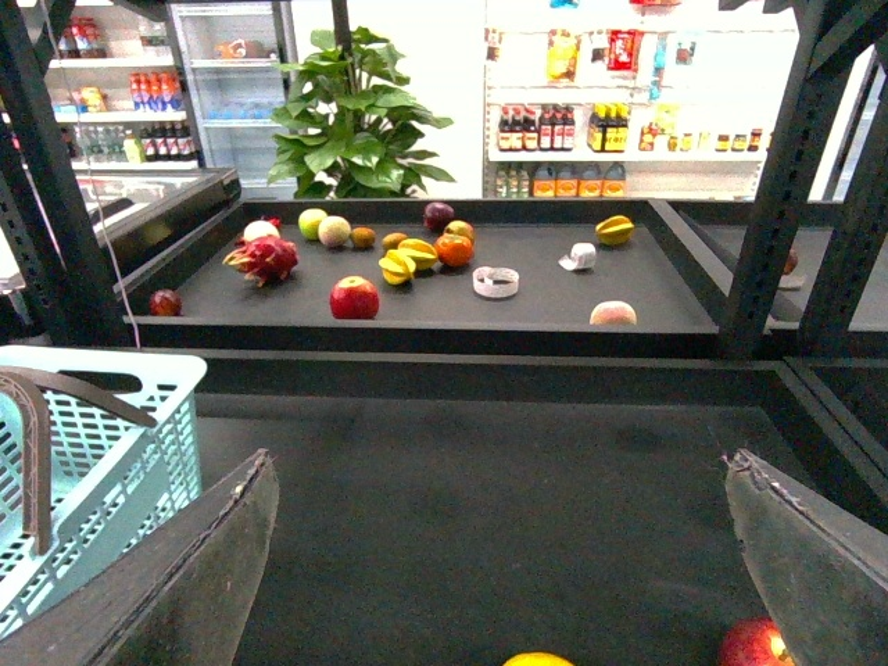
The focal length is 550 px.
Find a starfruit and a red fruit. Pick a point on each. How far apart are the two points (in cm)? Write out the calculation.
Starfruit: at (618, 228), depth ≈ 130.4 cm
Red fruit: at (267, 257), depth ≈ 121.0 cm
Gap across the image ≈ 80.4 cm
Depth gap = 130.4 - 121.0 = 9.4 cm
Distance = √(gap across the image² + depth gap²) = √(80.4² + 9.4²) = 80.9 cm
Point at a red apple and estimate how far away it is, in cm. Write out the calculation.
Location: (353, 297)
Edge pixels: (330, 297), (378, 297)
Span in pixels = 378 - 330 = 48 px
True span ≈ 8.8 cm
Distance = focal length × true span / span in pixels = 550 × 8.8 / 48 = 100.8 cm
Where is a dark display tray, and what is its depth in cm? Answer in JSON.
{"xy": [482, 509], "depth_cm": 65.7}
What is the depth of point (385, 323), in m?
0.930
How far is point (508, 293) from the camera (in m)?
1.134
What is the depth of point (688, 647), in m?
0.512
